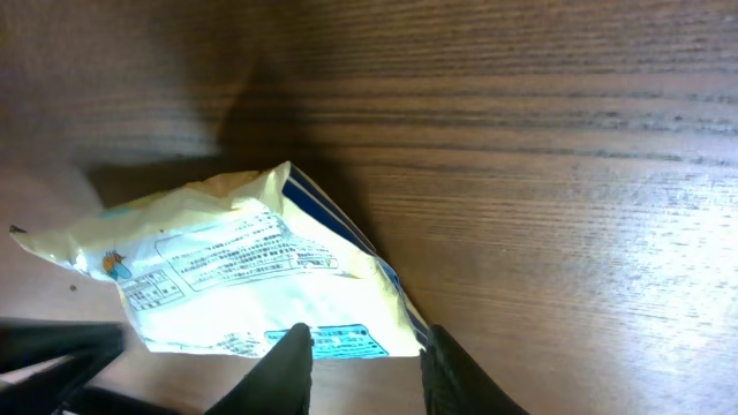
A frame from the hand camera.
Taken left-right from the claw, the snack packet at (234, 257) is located 5.8 cm left.
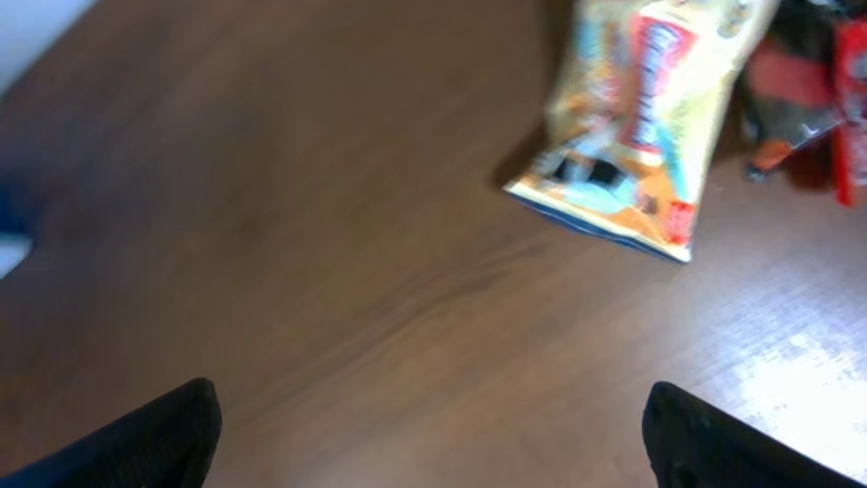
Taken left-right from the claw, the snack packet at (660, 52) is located 14.8 cm right.
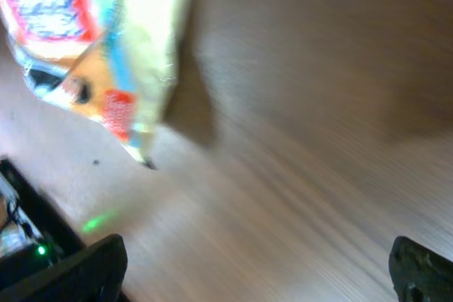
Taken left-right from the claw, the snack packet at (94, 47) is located 9.6 cm left.
